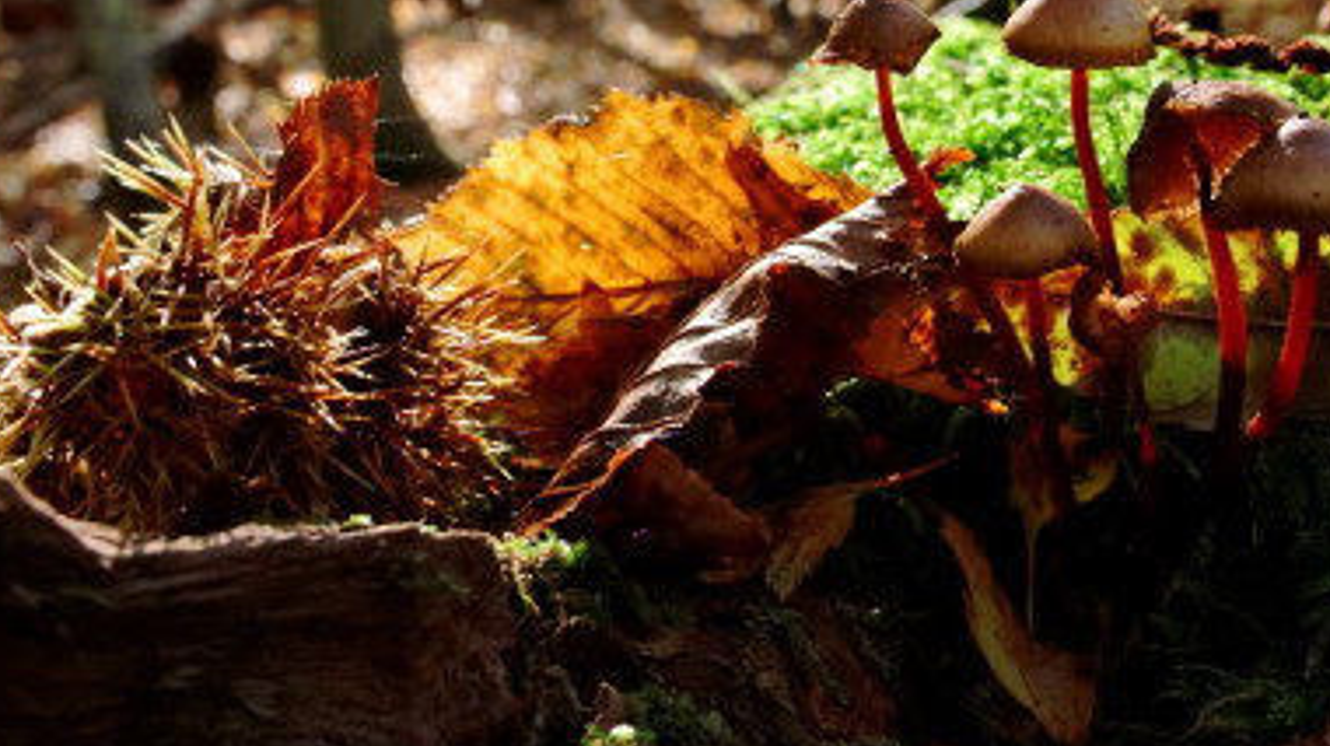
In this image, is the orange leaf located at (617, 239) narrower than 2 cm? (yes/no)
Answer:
no
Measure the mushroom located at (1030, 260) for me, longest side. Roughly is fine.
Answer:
5 cm
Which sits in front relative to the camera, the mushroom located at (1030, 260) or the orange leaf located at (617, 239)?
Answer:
the mushroom
